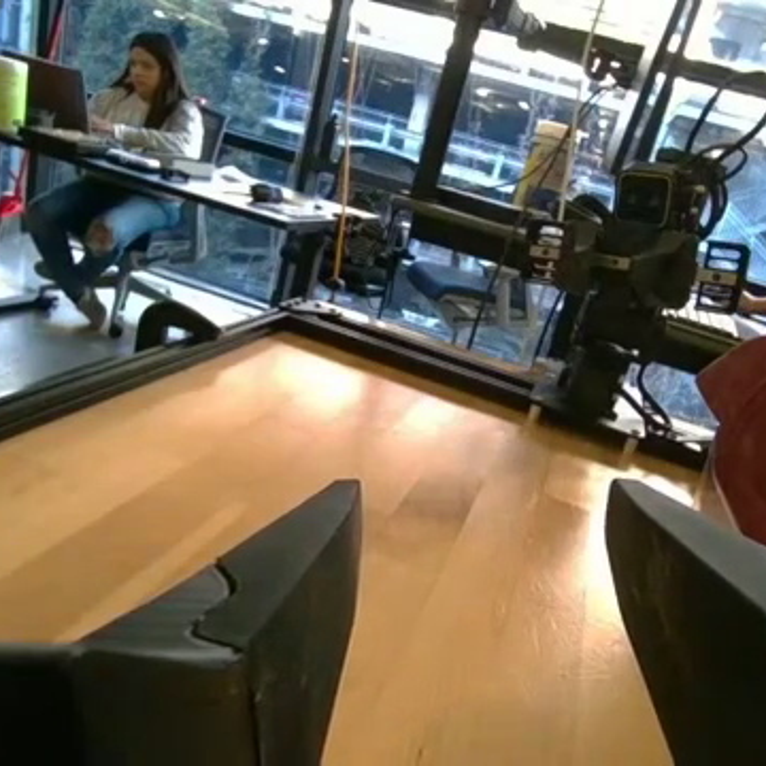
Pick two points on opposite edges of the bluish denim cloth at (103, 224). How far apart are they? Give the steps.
Physical size ≈ 34.7 cm
Opposite edges: (72, 184), (124, 251)
Size in the image = √((124 - 72)² + (251 - 184)²) = 85 px
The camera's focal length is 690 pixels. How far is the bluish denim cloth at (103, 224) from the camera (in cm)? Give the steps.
Distance = focal length × physical size / size in the image = 690 × 34.7 / 85 = 281.7 cm
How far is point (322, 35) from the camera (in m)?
3.46
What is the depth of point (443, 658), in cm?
36.4
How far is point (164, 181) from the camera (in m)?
2.11
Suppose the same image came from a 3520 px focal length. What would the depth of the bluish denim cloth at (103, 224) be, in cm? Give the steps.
Distance = focal length × physical size / size in the image = 3520 × 34.7 / 85 = 1437.0 cm
